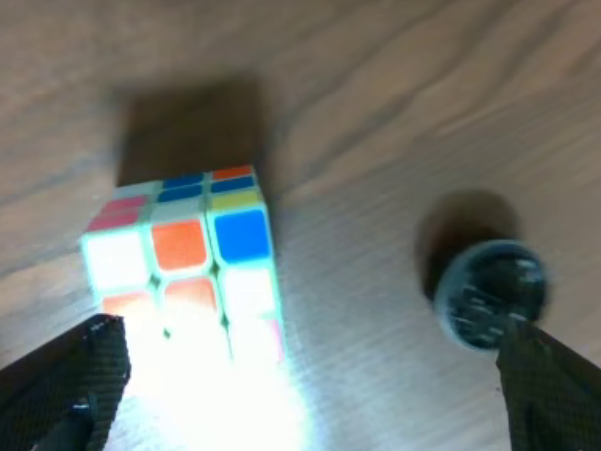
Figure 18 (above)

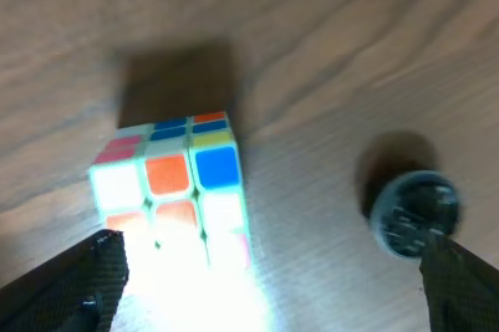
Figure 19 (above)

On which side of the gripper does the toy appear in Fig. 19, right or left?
left

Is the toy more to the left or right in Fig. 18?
left

